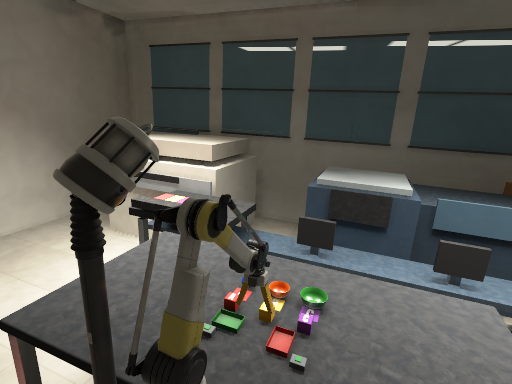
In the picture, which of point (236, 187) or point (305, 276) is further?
point (236, 187)

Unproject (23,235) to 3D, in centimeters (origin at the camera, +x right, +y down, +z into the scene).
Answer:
(-328.0, 61.4, 406.3)

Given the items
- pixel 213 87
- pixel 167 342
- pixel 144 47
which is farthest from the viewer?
pixel 144 47

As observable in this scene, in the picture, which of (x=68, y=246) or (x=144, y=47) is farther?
(x=144, y=47)

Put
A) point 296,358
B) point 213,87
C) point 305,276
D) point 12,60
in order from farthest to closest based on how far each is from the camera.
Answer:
point 213,87 > point 12,60 > point 305,276 > point 296,358

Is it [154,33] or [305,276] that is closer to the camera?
[305,276]

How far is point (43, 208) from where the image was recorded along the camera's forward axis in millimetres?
4471

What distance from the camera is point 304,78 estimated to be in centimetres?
440.9

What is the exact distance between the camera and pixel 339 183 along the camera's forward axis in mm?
3100

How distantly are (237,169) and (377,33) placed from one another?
104.69 inches

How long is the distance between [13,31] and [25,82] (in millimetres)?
628

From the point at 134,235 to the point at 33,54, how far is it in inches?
114.41

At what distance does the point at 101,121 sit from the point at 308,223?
4.387m

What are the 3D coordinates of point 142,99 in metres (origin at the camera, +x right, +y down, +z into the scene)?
(-2.214, -1.804, 5.617)

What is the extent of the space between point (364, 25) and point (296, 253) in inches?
129.14

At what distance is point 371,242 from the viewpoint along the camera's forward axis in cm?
302.0

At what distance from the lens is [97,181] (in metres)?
0.578

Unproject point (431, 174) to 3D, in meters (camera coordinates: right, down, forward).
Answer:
(2.482, -0.248, 4.073)

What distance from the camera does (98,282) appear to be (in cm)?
66.8

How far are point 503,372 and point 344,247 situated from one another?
6.293ft

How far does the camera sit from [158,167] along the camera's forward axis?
3.744 m

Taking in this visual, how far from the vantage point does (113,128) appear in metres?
0.632

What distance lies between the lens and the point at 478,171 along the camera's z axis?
3.859 meters
